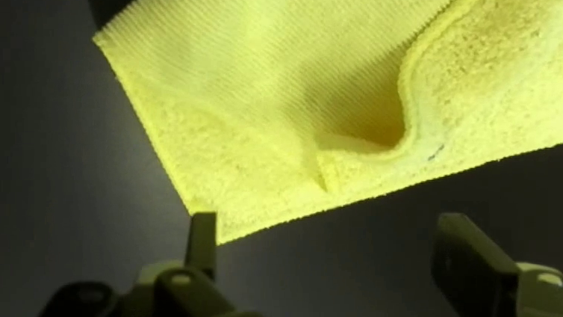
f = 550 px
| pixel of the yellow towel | (263, 34) |
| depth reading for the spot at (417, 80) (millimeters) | 209 |
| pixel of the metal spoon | no metal spoon in this image |
